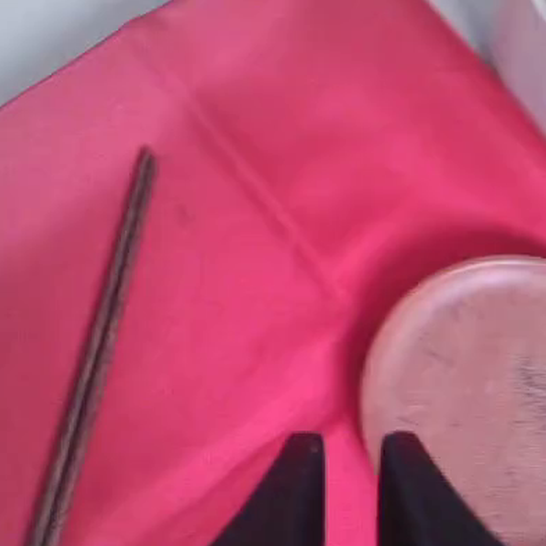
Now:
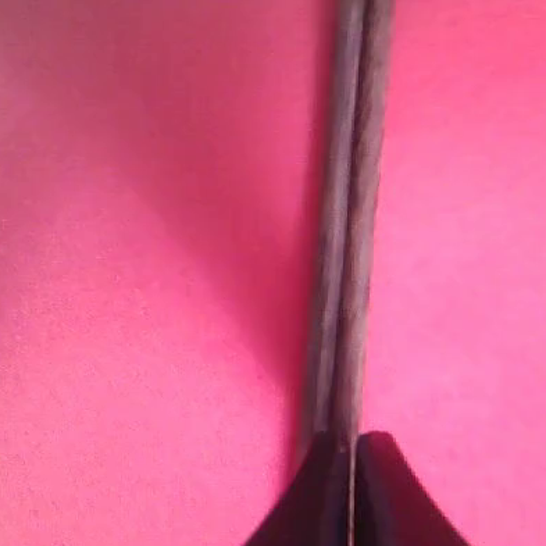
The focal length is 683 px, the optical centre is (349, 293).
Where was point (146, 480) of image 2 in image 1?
[0, 478]
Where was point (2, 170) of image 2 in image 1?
out of view
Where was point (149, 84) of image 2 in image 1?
out of view
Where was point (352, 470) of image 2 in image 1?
on the gripper
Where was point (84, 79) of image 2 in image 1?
out of view
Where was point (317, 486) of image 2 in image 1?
on the gripper
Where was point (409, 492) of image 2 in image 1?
on the gripper
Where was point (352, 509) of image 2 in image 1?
on the gripper
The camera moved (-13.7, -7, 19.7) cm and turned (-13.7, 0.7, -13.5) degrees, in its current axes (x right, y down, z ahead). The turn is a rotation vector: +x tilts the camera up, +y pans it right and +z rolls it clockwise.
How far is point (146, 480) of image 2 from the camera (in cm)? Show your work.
In image 1: (0, 478)
Lens distortion: small
With the camera's turn undone = (0, 478) rotated by (13.7, -0.7, 13.5) degrees = (-17, 227)
Parallax in y = 227 - 480 = -253 px
Pixels from centre = 227 - 293 = -66 px
Depth = (focal length * move down - pixels from centre * move ahead) / parallax = (683 * (-7) - (-66) * 19.7) / (-253) = (-4781 - (-1300.2)) / (-253) = -3480.8 / (-253) = 13.8 cm
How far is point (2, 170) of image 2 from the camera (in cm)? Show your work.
In image 1: out of view, so can't triangulate
Depth: about 13.1 cm
